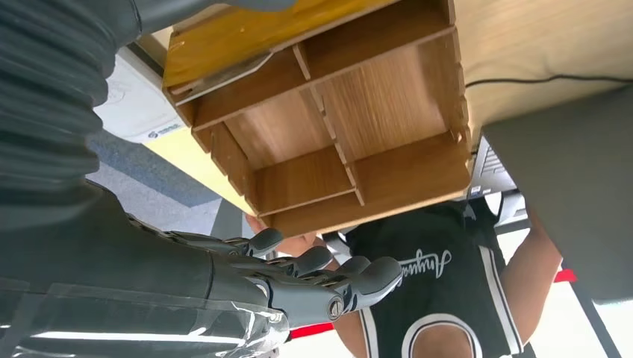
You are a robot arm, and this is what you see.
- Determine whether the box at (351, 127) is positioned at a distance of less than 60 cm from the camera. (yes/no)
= yes
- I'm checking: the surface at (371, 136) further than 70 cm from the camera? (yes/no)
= no
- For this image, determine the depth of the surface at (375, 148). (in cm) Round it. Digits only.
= 30
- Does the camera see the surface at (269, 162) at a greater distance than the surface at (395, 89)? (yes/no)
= yes
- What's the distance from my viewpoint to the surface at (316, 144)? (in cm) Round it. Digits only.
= 30
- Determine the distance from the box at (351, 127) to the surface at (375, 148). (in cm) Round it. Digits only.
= 3
